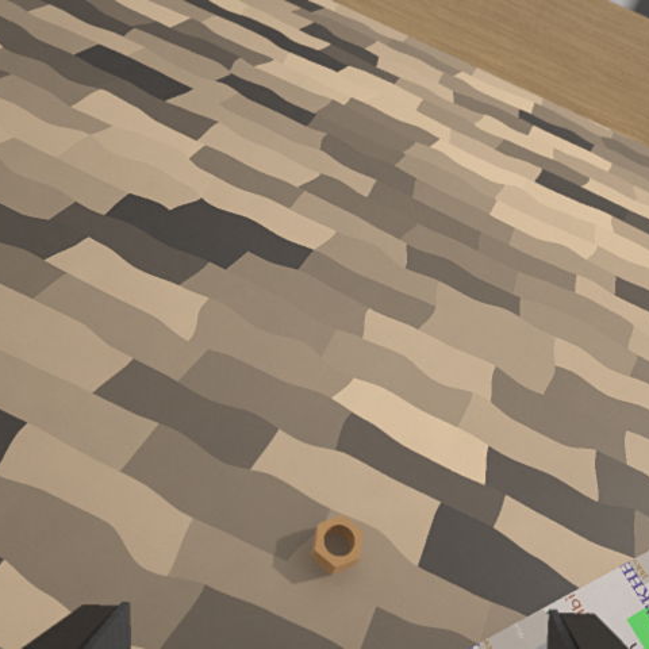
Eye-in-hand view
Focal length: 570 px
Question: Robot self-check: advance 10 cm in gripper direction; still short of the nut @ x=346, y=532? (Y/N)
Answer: N

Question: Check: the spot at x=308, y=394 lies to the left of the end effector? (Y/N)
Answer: Y

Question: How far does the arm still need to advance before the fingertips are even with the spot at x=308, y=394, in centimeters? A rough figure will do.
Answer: 8 cm

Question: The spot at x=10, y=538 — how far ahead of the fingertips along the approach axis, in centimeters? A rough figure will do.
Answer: 2 cm

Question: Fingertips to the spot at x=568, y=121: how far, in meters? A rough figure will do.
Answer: 0.37 m

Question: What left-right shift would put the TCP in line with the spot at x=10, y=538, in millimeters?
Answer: 85 mm left

